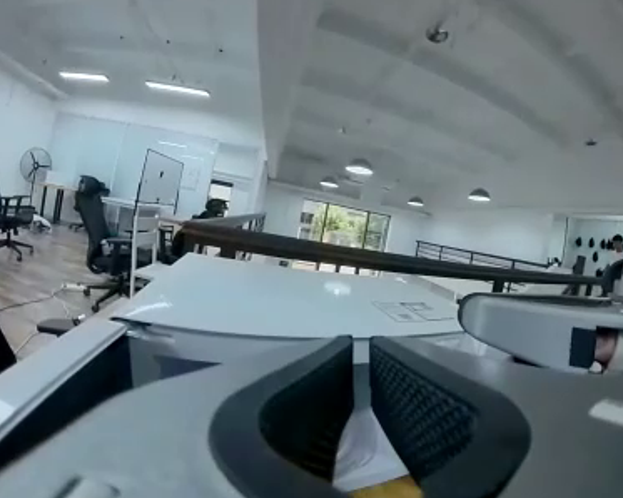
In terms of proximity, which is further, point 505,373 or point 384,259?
point 384,259

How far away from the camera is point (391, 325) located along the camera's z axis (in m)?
0.262

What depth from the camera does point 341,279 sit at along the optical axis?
0.430 metres

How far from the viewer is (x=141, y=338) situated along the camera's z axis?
165 mm

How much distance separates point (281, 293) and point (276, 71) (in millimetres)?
2097

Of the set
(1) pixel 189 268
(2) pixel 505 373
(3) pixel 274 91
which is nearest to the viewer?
(2) pixel 505 373

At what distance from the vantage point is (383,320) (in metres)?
0.272

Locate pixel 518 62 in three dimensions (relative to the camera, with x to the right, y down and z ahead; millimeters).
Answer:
(2286, -2092, 1762)

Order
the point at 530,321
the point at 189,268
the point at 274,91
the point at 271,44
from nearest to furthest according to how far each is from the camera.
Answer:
the point at 530,321 < the point at 189,268 < the point at 271,44 < the point at 274,91

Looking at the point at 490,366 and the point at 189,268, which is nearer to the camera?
the point at 490,366

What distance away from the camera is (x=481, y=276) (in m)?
1.032

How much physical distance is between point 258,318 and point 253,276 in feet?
0.471

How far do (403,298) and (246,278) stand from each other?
0.230m

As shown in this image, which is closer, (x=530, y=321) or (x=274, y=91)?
(x=530, y=321)

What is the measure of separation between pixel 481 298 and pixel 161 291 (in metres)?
0.278

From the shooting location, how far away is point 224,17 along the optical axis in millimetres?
2433

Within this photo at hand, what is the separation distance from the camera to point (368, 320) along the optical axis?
267mm

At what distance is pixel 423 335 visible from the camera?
0.796 feet

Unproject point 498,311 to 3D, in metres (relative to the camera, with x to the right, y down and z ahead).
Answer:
(0.109, 0.041, 0.125)

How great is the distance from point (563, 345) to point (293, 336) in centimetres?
18.7

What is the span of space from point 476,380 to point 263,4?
1601 millimetres

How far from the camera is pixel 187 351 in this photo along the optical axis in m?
0.184

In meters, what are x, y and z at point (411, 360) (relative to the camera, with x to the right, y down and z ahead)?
(0.034, 0.040, 0.082)
